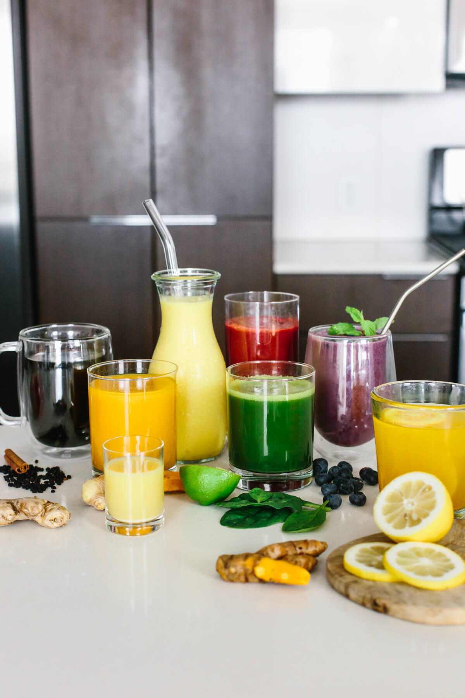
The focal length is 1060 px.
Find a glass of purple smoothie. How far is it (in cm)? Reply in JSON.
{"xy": [347, 390], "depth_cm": 97.5}
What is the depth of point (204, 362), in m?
0.98
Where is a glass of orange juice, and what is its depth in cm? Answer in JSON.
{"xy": [131, 405], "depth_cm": 90.8}
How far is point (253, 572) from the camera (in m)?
0.77
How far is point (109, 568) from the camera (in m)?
0.79
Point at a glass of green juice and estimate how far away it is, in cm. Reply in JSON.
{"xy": [270, 424], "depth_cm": 89.9}
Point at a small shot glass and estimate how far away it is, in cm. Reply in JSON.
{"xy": [134, 484], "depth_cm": 82.2}
